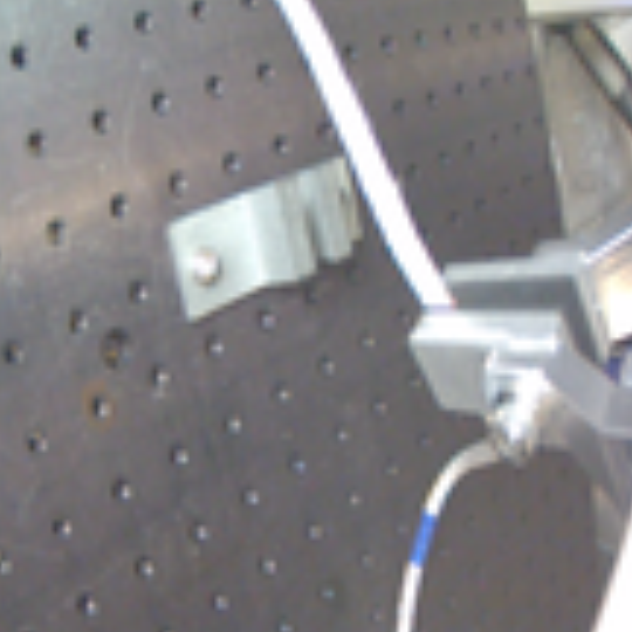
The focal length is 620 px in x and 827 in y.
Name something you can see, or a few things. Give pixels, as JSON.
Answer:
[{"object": "cable", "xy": [354, 137]}]

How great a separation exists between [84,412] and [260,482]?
0.253ft

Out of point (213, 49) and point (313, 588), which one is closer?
point (213, 49)

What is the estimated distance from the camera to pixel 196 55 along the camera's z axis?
0.23 m

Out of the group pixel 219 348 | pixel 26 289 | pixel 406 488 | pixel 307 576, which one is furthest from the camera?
pixel 406 488

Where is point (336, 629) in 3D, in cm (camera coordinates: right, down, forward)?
(1.0, 10.9, 27.6)

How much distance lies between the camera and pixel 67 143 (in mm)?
206

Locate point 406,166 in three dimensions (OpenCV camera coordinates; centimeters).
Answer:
(4.4, -5.5, 30.1)

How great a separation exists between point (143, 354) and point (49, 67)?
8.5 centimetres

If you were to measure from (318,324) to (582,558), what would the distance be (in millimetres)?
264

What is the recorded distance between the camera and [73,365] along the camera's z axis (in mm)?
208

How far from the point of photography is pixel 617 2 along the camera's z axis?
0.51 meters

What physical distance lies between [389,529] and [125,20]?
8.19 inches

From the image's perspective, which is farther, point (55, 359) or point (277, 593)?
point (277, 593)

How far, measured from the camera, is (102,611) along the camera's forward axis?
0.697 ft

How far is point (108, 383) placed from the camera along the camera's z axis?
8.48 inches

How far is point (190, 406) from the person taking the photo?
0.23m

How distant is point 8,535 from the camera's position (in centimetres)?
19.3
